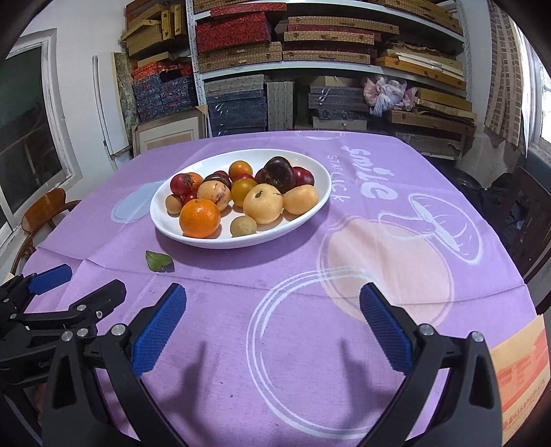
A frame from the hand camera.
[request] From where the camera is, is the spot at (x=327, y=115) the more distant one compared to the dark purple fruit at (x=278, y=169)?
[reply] yep
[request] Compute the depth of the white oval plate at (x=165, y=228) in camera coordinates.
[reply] 8.9 in
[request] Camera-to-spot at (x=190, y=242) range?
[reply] 7.8 in
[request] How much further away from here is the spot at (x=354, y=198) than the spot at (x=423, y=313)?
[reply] 5.9 in
